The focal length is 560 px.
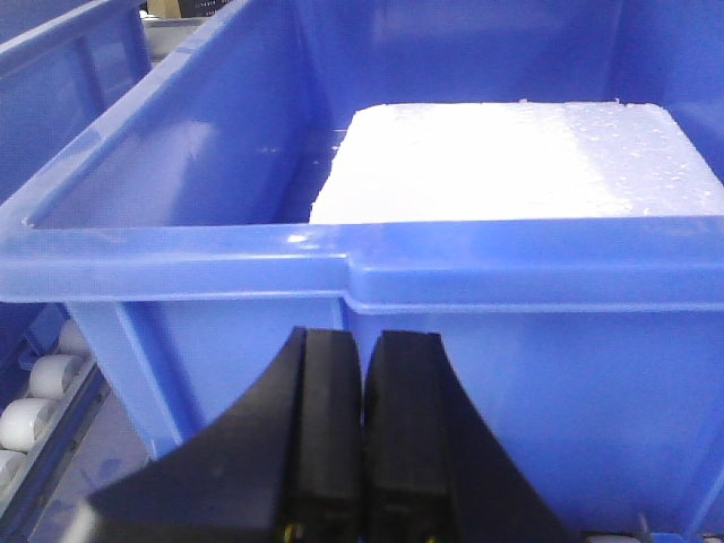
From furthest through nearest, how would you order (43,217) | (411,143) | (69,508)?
(411,143)
(69,508)
(43,217)

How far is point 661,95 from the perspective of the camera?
17.75 inches

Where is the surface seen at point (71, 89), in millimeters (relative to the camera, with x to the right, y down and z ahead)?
(-218, -124, 445)

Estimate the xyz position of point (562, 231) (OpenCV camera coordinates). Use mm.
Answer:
(57, -4, 150)

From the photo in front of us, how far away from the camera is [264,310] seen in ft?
0.570

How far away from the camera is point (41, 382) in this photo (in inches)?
13.39

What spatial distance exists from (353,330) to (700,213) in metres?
0.240

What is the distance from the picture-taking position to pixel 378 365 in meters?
0.099

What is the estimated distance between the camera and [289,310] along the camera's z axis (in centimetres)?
17.1

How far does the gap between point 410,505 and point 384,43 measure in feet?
1.774

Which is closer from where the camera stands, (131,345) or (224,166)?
(131,345)

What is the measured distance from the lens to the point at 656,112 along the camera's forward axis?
42.6 cm

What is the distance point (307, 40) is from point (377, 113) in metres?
0.167

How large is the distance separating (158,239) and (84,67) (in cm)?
37.2

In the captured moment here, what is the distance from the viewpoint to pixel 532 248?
0.476 feet

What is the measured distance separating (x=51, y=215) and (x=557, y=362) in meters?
0.171

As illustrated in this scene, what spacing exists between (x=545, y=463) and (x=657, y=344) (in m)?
0.072

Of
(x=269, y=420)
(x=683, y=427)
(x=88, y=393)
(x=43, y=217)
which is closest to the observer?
(x=269, y=420)

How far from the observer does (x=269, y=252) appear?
0.494 ft

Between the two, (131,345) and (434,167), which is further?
(434,167)

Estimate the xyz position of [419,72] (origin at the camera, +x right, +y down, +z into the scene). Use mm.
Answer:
(71, -178, 572)

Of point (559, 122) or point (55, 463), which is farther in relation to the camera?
point (559, 122)

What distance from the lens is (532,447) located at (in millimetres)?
213
